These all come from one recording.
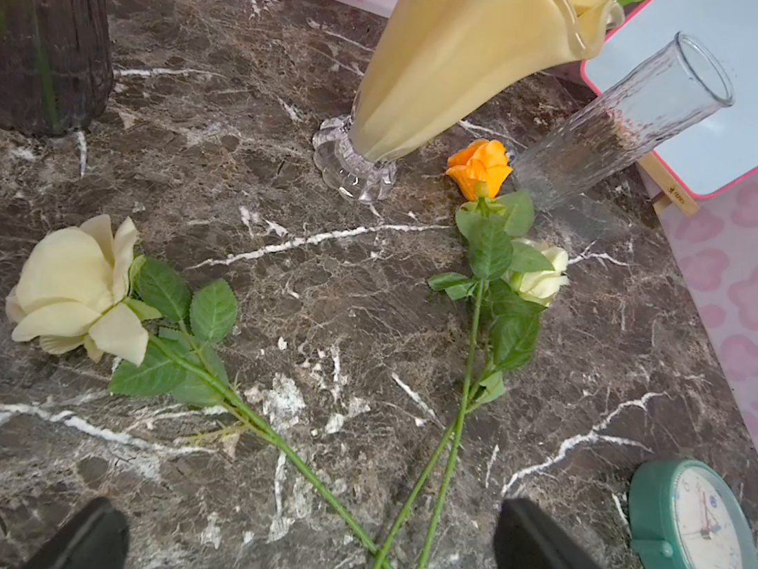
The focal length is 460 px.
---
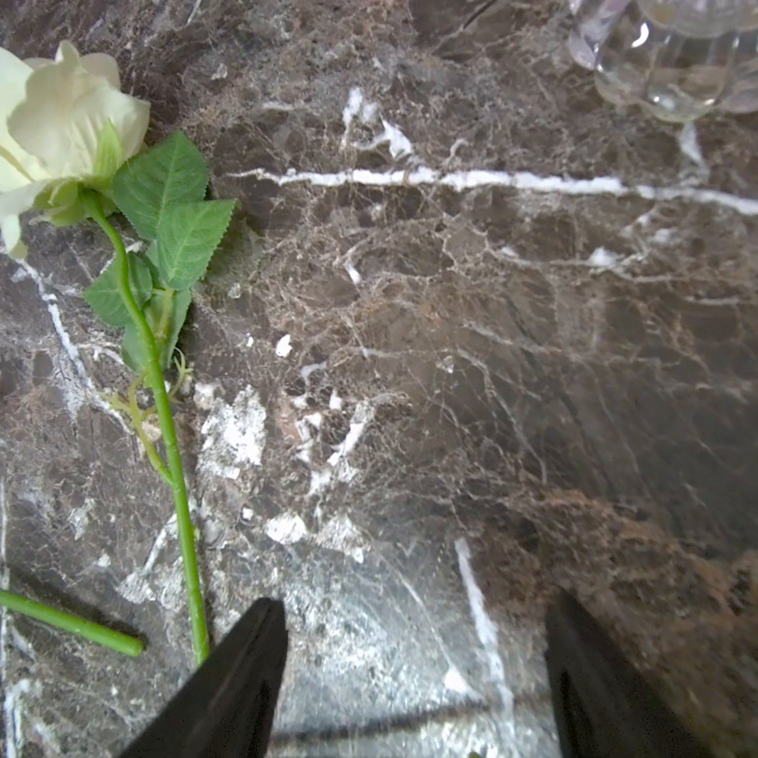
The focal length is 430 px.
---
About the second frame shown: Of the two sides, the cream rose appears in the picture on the left.
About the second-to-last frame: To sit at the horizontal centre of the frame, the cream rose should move right.
